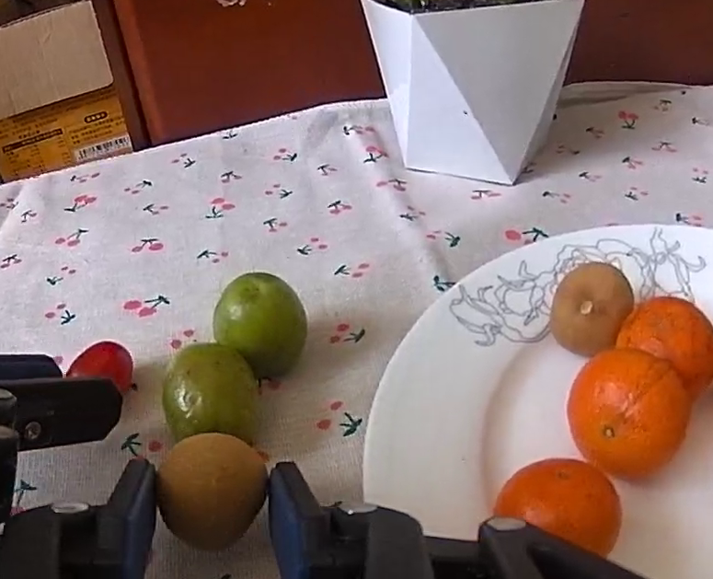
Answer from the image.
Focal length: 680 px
### How far away does the spot at [215, 449] sit from the point where this was shot in cm? Reply in plain English.
13.4 centimetres.

### Depth reading at the spot at [442, 162] in cm? Reply in plain English.
Around 32.6 centimetres.

### Distance of the spot at [179, 239] from the lens in cm? Reply in plain English.
29.6 centimetres.

### Distance of the spot at [141, 223] from the lens in cm? Reply in plain English.
Roughly 30.9 centimetres from the viewpoint.

### Which is nearer to us in this shot, the spot at [353, 128] or the spot at [592, 181]? Reply in plain English.
Closer: the spot at [592, 181]

### need distance the spot at [592, 181] to the spot at [179, 239]
In cm, please. Reply in plain English.
Looks like 19.5 centimetres.

### How far do you reckon the spot at [184, 32] is from the spot at [215, 449] in cm? Reply in plain English.
Best guess: 27.8 centimetres.

